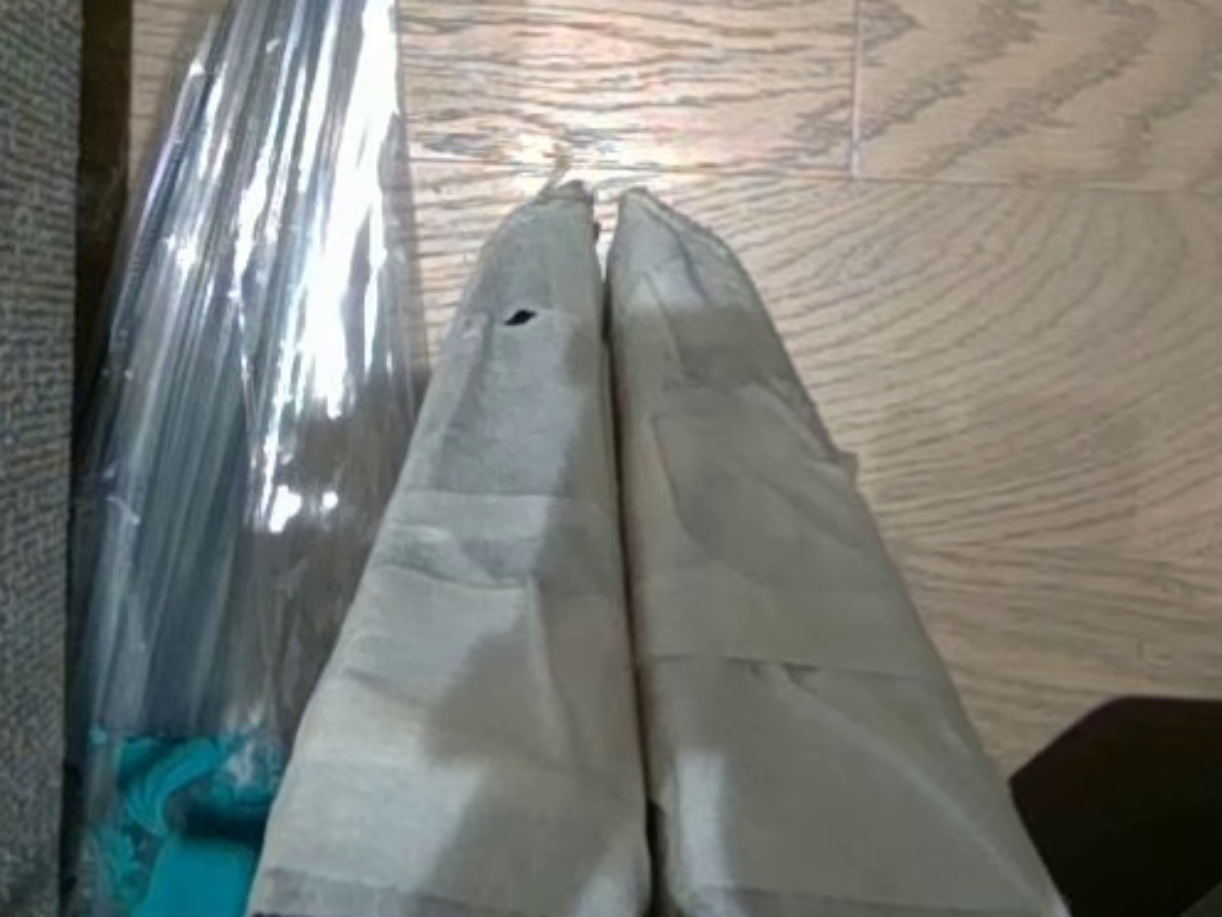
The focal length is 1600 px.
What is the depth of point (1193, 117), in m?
0.578
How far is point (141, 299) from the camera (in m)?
0.543
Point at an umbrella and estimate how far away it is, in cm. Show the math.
Pixel: (252, 385)
Endpoints: (113, 290), (411, 348)
Apparent size = sqrt((411 - 113)^2 + (348 - 290)^2) = 304 px
Actual size: about 10.5 cm
Distance = focal length * actual size / apparent size = 1600 * 10.5 / 304 = 55.3 cm
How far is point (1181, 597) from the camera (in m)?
0.580
